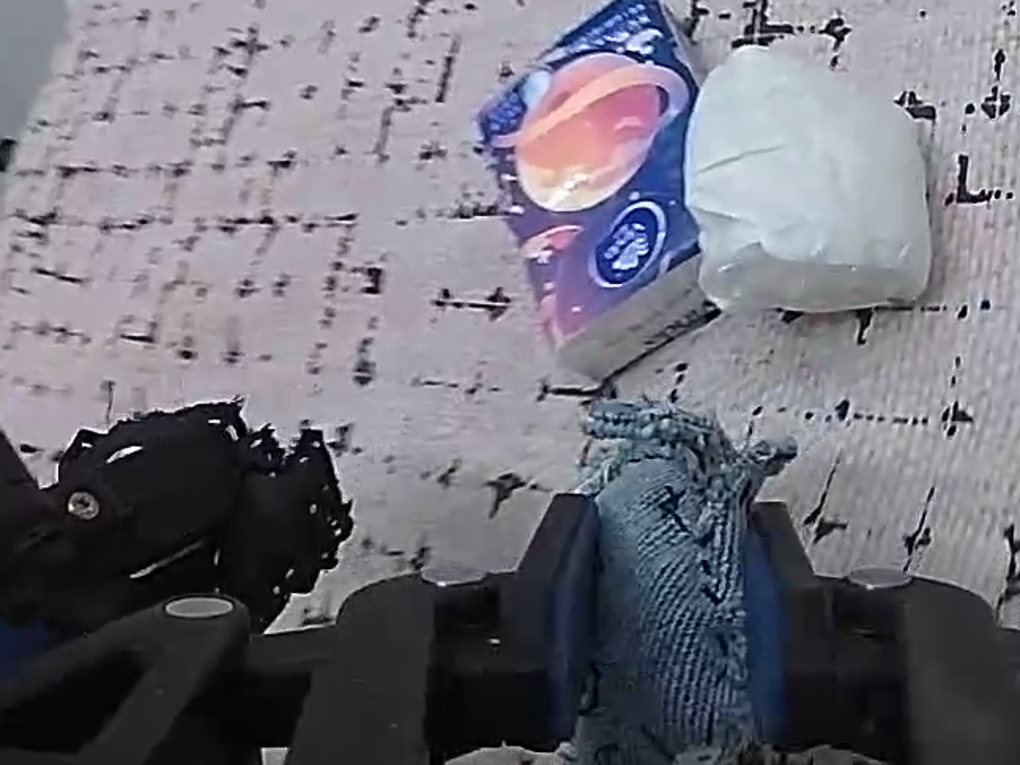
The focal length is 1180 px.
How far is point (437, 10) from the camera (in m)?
0.33
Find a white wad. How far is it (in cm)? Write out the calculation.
Pixel: (814, 205)
Edges: (810, 60), (810, 314)
Apparent size = 314 - 60 = 254 px
Physical size: about 4.6 cm
Distance = focal length * physical size / apparent size = 1180 * 4.6 / 254 = 21.4 cm
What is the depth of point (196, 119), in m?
0.38
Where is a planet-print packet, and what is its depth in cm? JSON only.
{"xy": [601, 205], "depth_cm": 24.0}
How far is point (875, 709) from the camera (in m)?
0.09
